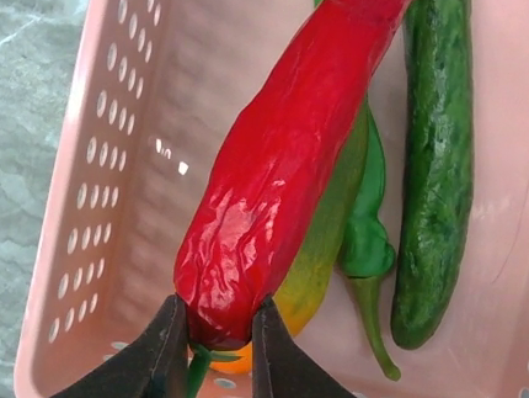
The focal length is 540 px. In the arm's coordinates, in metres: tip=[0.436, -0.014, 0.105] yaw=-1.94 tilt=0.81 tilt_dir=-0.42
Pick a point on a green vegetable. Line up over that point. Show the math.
Green vegetable: at (438, 42)
Where the gripper would land: (222, 309)
Error right in the image ≈ 0.087 m
Error up in the image ≈ 0.094 m
Image right, in the arm's axes = (cos(yaw), sin(yaw)) = (cos(-1.94), sin(-1.94)) = (-0.361, -0.933)
Image up, in the arm's axes = (-sin(yaw), cos(yaw)) = (0.933, -0.361)
Move = error right * image right + error up * image up = 0.087 * (-0.361, -0.933) + 0.094 * (0.933, -0.361) = (0.056, -0.115) m
Goal = tip + move = (0.436, -0.014) + (0.056, -0.115) = (0.492, -0.129) m
Length of the move = sqrt(0.056^2 + (-0.115)^2) = 0.128 m
Lined up before the move (within 0.02 m)? 0.128 >= 0.02, so no
